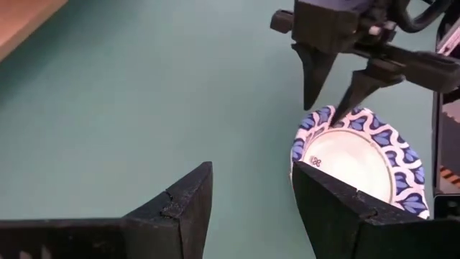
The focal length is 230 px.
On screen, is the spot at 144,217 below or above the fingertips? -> below
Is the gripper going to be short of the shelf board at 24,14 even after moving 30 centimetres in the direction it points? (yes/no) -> no
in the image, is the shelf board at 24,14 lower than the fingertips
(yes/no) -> no
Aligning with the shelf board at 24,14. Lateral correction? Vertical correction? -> left: 21.9 centimetres, up: 8.7 centimetres
